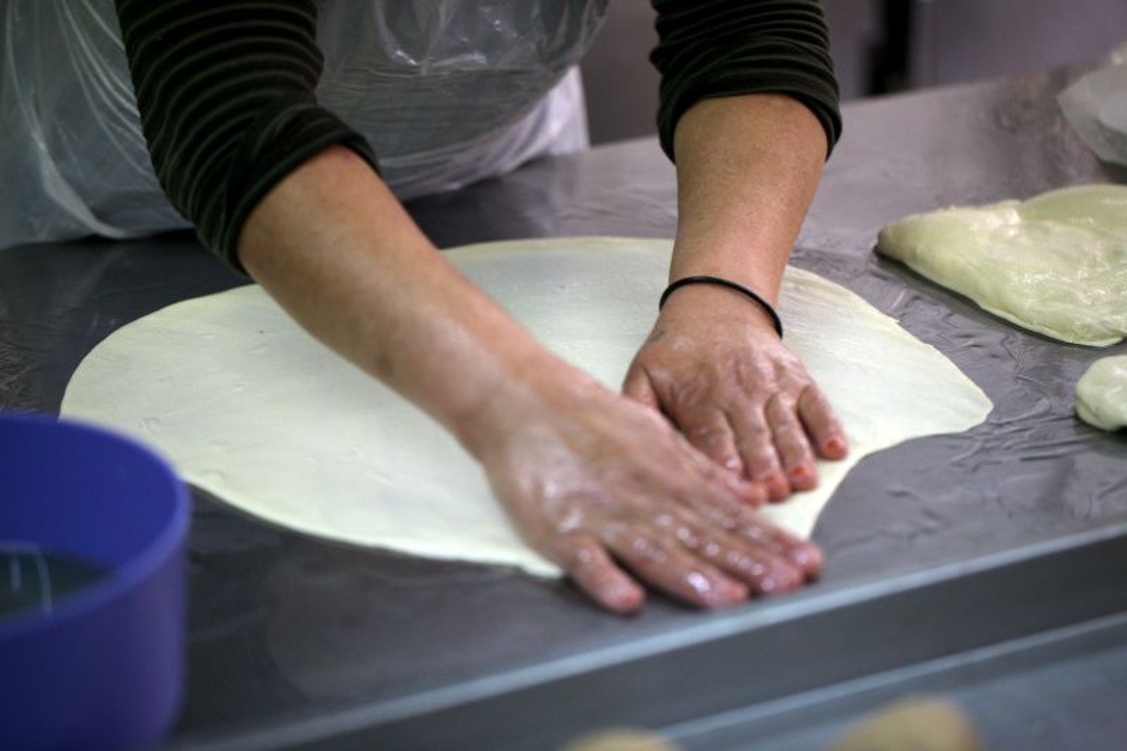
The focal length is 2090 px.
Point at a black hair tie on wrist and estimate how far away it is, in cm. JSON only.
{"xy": [723, 285], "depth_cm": 121.3}
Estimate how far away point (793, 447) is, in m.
1.106
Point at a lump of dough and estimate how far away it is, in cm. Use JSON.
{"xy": [399, 457], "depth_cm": 113.7}
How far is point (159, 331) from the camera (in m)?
1.330
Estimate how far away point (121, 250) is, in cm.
150.3
